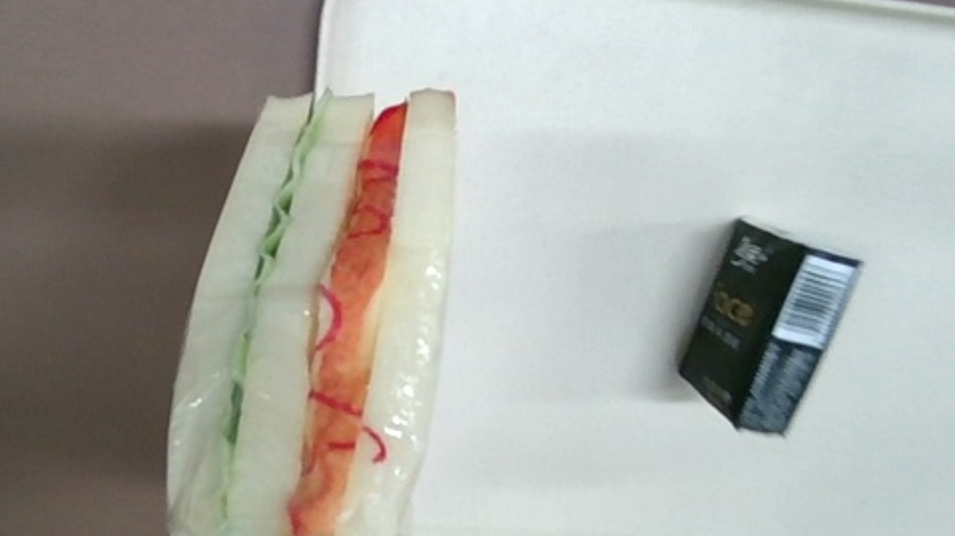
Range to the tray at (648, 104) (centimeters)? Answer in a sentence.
The distance from the camera to the tray at (648, 104) is 30.7 centimeters.
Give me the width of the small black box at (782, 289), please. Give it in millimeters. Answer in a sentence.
In reality, the small black box at (782, 289) is 50 millimeters wide.
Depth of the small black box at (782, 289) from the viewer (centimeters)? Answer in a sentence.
The distance from the camera to the small black box at (782, 289) is 28.0 centimeters.
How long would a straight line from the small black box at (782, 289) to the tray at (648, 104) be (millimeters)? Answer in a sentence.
The Euclidean distance from the small black box at (782, 289) to the tray at (648, 104) measures 89 millimeters.
